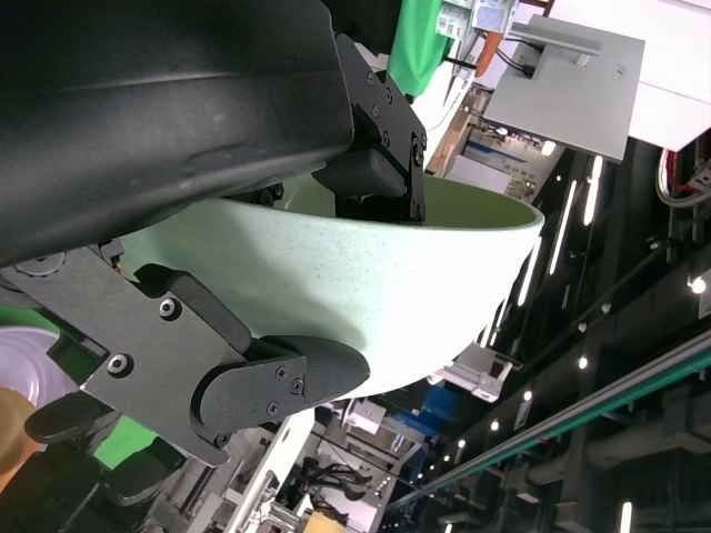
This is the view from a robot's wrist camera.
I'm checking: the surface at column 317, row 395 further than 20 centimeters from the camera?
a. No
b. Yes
a
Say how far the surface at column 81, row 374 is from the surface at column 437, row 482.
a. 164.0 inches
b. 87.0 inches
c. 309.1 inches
c
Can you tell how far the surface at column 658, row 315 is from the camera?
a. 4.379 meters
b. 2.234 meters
a
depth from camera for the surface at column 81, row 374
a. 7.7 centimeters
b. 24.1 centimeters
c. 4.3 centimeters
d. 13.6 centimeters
a
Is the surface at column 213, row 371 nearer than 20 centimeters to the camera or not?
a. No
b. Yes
b
